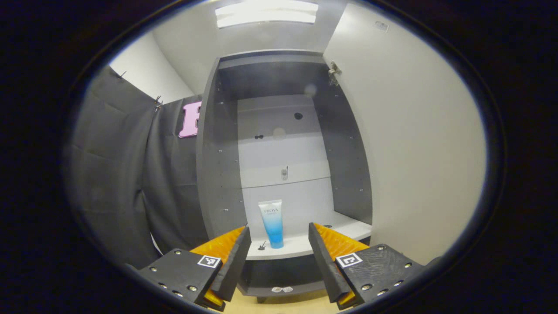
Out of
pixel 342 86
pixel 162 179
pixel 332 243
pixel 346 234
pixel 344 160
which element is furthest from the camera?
pixel 162 179

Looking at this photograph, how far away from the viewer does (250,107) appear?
643mm

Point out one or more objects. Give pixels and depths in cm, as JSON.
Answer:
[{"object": "grey cabinet", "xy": [218, 174], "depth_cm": 32.8}]

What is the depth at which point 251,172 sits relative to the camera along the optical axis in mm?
557

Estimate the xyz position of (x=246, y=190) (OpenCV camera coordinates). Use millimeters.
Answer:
(-125, 148, 537)

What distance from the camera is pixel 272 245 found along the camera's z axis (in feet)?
0.912

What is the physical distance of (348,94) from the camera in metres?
0.315

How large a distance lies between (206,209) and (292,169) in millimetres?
394

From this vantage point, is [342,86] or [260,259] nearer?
[260,259]

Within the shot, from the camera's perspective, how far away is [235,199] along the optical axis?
1.400 ft

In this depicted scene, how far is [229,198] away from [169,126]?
100.8 centimetres

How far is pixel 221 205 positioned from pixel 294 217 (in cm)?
32.6

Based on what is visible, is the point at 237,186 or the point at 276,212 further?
the point at 237,186

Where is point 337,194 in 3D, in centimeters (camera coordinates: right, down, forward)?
(23.3, 16.0, 49.1)

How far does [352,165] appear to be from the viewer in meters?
0.370

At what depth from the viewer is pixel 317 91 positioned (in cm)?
54.7

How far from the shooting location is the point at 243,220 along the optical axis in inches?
18.02

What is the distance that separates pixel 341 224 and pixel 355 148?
26.4 centimetres
